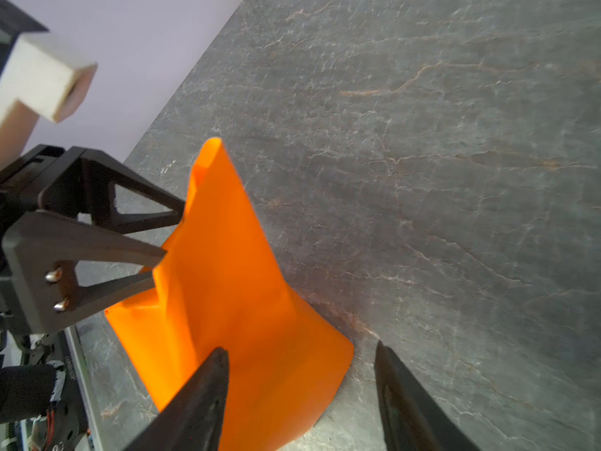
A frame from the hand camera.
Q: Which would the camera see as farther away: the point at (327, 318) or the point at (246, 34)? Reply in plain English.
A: It would be the point at (246, 34).
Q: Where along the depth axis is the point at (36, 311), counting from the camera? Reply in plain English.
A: Close to 0.139 meters.
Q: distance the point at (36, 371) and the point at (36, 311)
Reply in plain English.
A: I'd say 0.331 meters.
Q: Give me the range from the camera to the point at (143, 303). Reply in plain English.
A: About 0.171 meters from the camera.
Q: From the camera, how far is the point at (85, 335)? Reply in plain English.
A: Roughly 0.406 meters.
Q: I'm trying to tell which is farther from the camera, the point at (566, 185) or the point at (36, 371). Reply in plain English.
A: Probably the point at (36, 371).
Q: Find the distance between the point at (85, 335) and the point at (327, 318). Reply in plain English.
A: approx 0.406 meters
